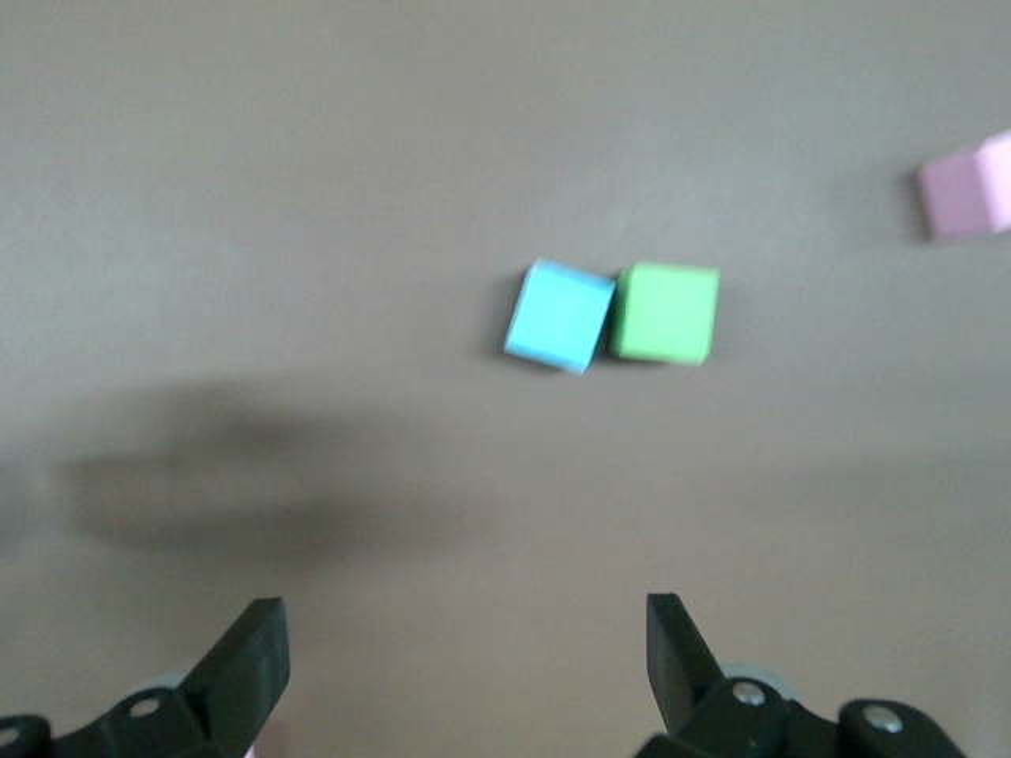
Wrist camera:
Operator: If the screen darkens row by row starting at the bottom, which of the green foam cube at x=665, y=311 or the light purple block at x=964, y=185 goes dark first?
Robot: the green foam cube
Operator: Viewed upside down, would the light purple block at x=964, y=185 look higher in the photo than the blue block at x=563, y=303?
Robot: no
Operator: Seen from the camera, is the motion left or right when the hand shifts sideways from where the green foam cube at x=665, y=311 is to where the light purple block at x=964, y=185 is?
Robot: right
Operator: To push the light purple block at x=964, y=185 aside, should the gripper travel along the right or left part of the frame?
Robot: right
Operator: Suppose the arm on whichever side of the frame is closer handles the green foam cube at x=665, y=311. Is that the left-side arm?
Robot: no
